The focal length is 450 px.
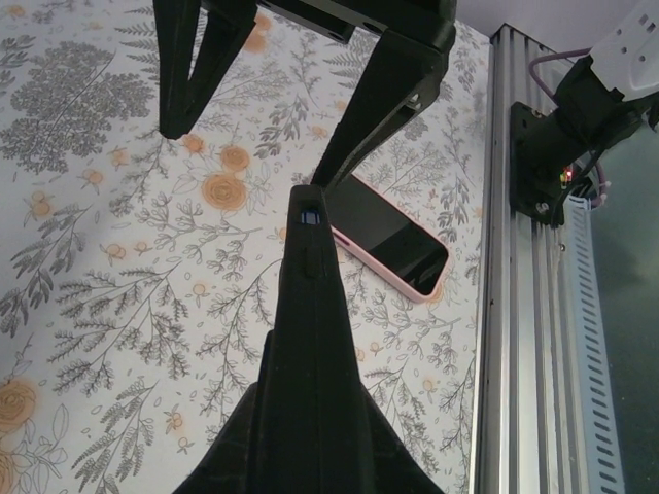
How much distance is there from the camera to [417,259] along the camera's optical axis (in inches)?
16.68

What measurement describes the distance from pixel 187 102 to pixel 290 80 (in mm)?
313

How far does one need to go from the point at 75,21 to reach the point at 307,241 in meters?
0.435

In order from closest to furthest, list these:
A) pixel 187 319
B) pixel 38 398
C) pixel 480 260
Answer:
pixel 38 398 < pixel 187 319 < pixel 480 260

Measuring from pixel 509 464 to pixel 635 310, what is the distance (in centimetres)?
27.9

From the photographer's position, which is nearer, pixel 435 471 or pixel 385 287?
pixel 435 471

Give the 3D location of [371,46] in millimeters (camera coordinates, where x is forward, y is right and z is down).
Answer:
(583, 53, -261)

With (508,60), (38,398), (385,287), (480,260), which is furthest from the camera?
(508,60)

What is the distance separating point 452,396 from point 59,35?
47.9 centimetres

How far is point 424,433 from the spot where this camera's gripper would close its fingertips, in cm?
29.5

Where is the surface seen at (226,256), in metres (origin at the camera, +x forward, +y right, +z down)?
(0.357, -0.084, 0.008)

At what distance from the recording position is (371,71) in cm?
15.2

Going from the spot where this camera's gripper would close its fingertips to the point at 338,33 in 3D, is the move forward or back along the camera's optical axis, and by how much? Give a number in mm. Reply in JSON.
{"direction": "forward", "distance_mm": 102}

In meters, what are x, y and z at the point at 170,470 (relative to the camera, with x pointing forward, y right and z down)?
(0.271, -0.100, 0.140)

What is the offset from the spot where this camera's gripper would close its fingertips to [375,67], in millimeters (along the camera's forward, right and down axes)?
(56, 20, -95)

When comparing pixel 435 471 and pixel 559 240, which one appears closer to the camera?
pixel 435 471

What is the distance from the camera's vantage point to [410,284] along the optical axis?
405 millimetres

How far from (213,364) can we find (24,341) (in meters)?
0.123

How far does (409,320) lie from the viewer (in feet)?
1.316

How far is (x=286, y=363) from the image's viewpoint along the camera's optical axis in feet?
0.243

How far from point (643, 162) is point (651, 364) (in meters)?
0.368

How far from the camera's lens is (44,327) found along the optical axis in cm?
27.8

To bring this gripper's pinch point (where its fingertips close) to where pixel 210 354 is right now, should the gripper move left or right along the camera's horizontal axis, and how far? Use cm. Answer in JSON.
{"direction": "left", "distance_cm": 8.1}

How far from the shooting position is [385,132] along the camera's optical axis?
19.4 centimetres

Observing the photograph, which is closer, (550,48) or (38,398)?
(38,398)

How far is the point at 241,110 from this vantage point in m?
0.439

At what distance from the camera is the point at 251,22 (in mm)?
213
